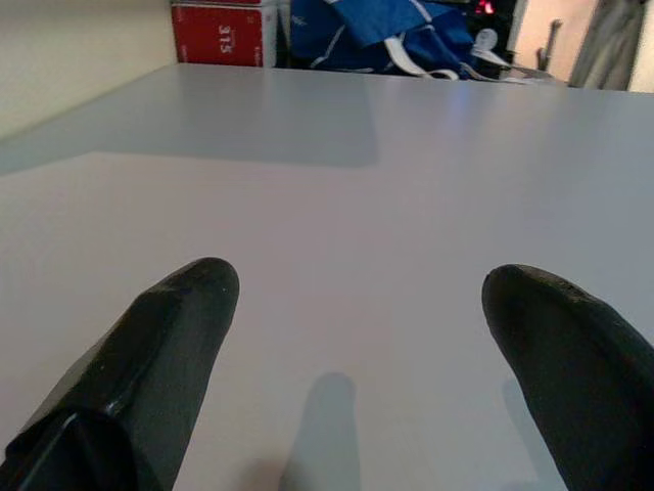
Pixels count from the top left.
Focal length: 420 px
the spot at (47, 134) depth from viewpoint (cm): 39.1
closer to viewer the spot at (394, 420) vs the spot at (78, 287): spot at (394, 420)
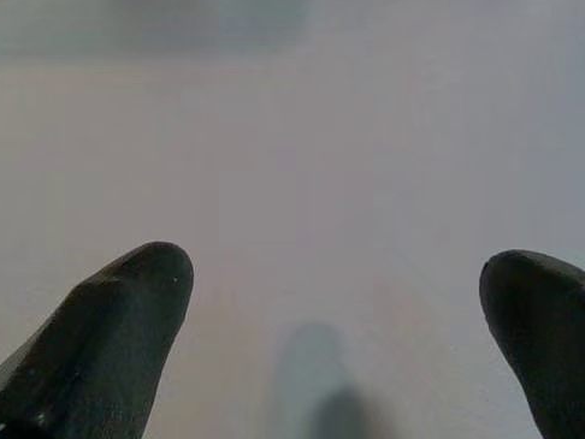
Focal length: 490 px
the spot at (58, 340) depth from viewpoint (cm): 6.4
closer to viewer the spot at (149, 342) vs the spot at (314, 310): spot at (149, 342)
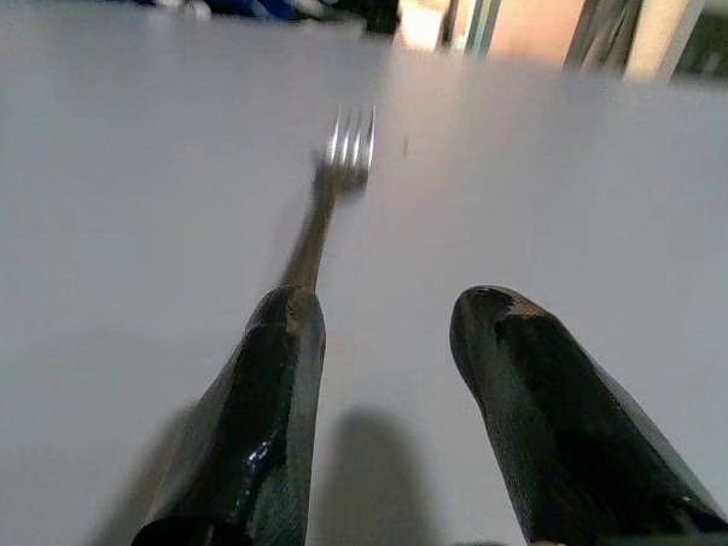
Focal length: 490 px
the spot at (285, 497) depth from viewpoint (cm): 6.4
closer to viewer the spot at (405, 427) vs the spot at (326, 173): spot at (405, 427)
